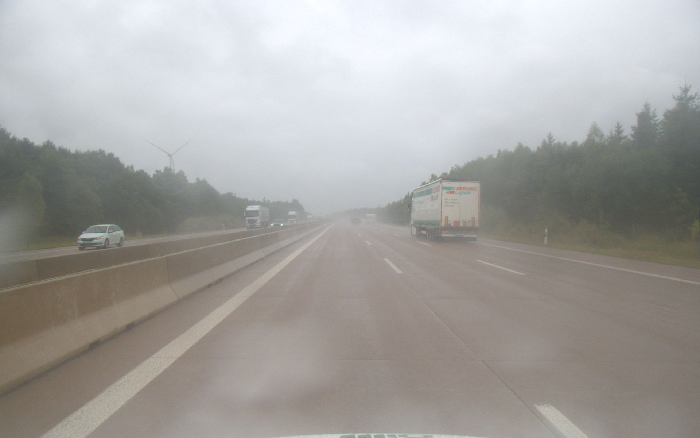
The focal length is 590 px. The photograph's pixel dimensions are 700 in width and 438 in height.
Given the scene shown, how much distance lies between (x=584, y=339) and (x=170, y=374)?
16.7 ft

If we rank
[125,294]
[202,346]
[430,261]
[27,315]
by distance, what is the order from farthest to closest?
1. [430,261]
2. [125,294]
3. [202,346]
4. [27,315]

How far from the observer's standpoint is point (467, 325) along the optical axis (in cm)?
855

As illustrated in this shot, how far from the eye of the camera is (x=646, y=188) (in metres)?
48.4

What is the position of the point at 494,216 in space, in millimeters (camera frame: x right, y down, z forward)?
(8768, 101, 37191)

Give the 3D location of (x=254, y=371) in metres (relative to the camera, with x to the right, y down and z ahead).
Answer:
(-1.02, 1.51, 5.97)

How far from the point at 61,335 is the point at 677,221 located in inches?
2147

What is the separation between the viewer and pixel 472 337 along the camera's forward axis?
25.0 feet

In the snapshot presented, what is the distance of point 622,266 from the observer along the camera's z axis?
1917cm

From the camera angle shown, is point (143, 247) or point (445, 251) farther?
point (445, 251)

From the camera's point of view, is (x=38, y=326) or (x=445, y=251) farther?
(x=445, y=251)

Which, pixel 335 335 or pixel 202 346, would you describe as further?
pixel 335 335

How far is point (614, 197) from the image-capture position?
50.4m

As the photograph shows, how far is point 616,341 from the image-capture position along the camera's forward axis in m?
7.49

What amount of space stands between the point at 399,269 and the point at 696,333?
1024 centimetres

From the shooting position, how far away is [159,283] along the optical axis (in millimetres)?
9619

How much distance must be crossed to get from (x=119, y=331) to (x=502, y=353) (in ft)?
15.4

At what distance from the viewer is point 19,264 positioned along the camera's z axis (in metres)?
9.57

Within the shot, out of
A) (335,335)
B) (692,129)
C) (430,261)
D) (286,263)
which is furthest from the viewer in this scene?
(692,129)

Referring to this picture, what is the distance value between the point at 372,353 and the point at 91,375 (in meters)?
2.91

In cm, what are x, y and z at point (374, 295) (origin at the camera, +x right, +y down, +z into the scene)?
(37, 152, 1172)

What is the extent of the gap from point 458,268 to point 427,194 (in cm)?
489

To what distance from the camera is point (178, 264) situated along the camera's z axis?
1081 centimetres
